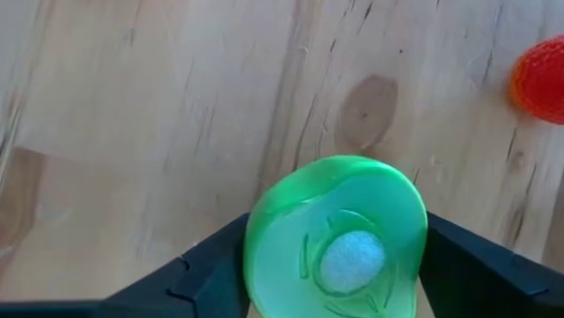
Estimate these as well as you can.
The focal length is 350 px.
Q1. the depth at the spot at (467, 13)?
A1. 11 cm.

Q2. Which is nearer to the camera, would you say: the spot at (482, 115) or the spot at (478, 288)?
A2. The spot at (478, 288).

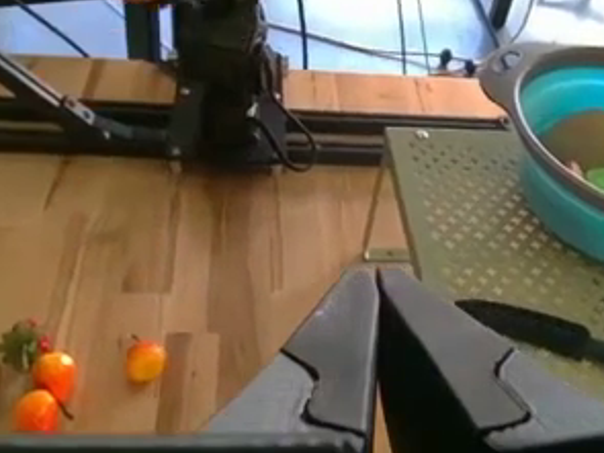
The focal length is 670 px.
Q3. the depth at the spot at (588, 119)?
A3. 49 cm.

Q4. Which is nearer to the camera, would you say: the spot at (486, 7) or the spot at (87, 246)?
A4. The spot at (87, 246).

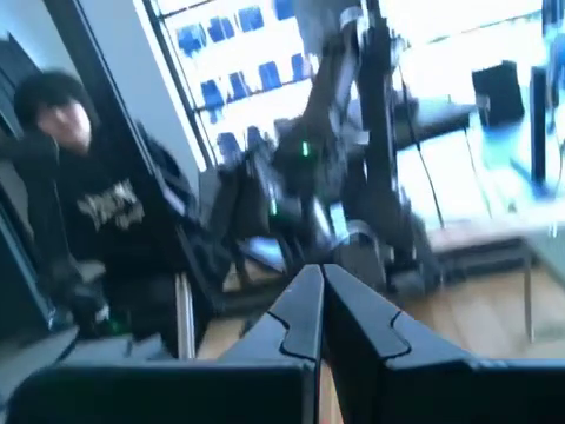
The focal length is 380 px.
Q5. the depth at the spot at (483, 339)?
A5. 50 cm.

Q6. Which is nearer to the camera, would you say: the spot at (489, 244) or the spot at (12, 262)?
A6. The spot at (489, 244).

